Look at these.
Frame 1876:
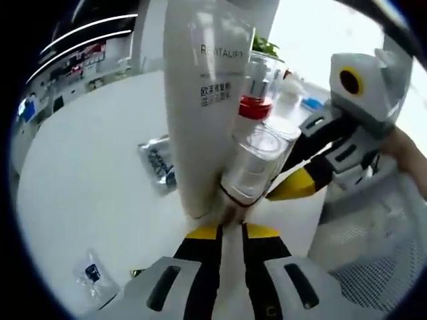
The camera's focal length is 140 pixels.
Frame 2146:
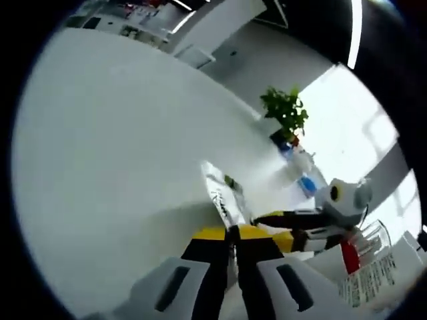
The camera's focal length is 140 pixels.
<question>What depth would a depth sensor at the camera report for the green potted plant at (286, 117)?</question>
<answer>0.766 meters</answer>
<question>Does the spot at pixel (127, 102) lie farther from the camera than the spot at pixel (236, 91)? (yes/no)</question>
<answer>no</answer>
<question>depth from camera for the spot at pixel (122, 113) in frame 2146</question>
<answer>0.158 meters</answer>
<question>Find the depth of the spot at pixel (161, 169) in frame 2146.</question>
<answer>0.162 meters</answer>
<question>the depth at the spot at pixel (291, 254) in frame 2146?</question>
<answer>0.243 meters</answer>
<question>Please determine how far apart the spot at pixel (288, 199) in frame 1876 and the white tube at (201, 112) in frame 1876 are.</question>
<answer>0.102 meters</answer>
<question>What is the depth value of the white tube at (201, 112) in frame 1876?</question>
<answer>0.058 meters</answer>
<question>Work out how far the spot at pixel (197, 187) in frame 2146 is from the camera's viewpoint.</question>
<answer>0.189 meters</answer>
